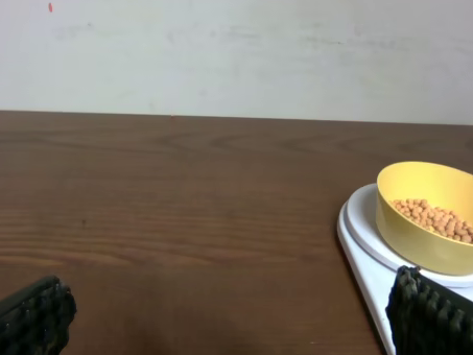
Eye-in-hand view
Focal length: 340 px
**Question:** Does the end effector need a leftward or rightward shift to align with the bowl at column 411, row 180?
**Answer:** right

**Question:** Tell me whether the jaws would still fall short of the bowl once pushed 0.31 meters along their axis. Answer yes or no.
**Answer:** No

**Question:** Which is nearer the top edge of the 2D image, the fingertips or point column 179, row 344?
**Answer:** The fingertips

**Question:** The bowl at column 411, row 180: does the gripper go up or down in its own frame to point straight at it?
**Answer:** Down

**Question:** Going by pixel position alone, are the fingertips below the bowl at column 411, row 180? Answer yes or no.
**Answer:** Yes

